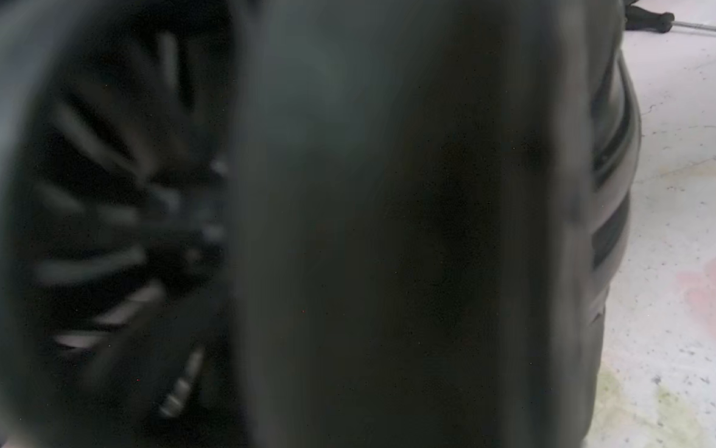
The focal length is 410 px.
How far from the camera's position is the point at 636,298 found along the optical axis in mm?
201

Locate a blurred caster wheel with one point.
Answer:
(79, 230)

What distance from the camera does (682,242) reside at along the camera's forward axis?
0.216 meters

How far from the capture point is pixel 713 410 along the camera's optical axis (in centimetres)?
15.2

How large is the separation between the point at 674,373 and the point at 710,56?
37.3 cm

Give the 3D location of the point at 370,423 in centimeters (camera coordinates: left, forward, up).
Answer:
(-0.2, 5.1, -2.2)

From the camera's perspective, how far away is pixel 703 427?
149 mm

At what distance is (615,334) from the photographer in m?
0.192

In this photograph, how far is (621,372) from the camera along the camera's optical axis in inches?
7.01

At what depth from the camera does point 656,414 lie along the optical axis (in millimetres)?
160

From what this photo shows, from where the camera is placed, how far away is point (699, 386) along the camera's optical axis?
0.525 ft

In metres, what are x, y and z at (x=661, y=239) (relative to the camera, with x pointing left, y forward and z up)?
(-0.187, 0.222, -0.009)
